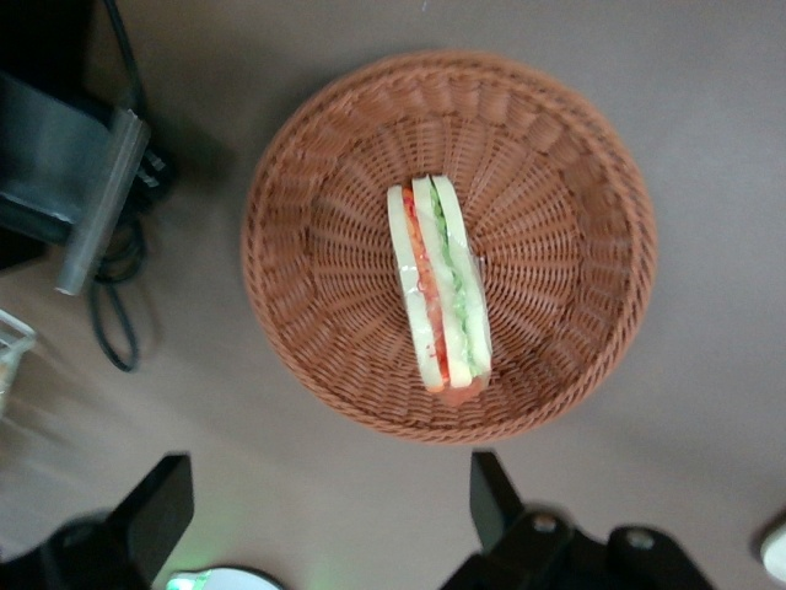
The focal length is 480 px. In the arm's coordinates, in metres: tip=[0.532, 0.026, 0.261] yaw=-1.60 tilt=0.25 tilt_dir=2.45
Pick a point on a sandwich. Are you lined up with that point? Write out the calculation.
Sandwich: at (441, 284)
Where the gripper would land: (416, 289)
Error right in the image ~ 0.017 m
Error up in the image ~ 0.004 m
Image right, in the arm's axes = (cos(yaw), sin(yaw)) = (cos(-1.60), sin(-1.60)) = (-0.029, -1.000)
Image up, in the arm's axes = (-sin(yaw), cos(yaw)) = (1.000, -0.029)
Move = error right * image right + error up * image up = 0.017 * (-0.029, -1.000) + 0.004 * (1.000, -0.029) = (0.004, -0.017) m
Target = tip + move = (0.532, 0.026) + (0.004, -0.017) = (0.536, 0.009) m
Distance to move = sqrt(0.004**2 + (-0.017)**2) = 0.017 m
Lined up (within 0.02 m)? 0.017 < 0.02, so yes
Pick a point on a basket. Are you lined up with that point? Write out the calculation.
Basket: at (579, 186)
Where the gripper would land: (416, 289)
Error right in the image ~ 0.110 m
Error up in the image ~ 0.061 m
Image right, in the arm's axes = (cos(yaw), sin(yaw)) = (cos(-1.60), sin(-1.60)) = (-0.029, -1.000)
Image up, in the arm's axes = (-sin(yaw), cos(yaw)) = (1.000, -0.029)
Move = error right * image right + error up * image up = 0.110 * (-0.029, -1.000) + 0.061 * (1.000, -0.029) = (0.058, -0.112) m
Target = tip + move = (0.532, 0.026) + (0.058, -0.112) = (0.590, -0.086) m
Distance to move = sqrt(0.058**2 + (-0.112)**2) = 0.126 m
Lined up (within 0.02 m)? 0.126 >= 0.02, so no
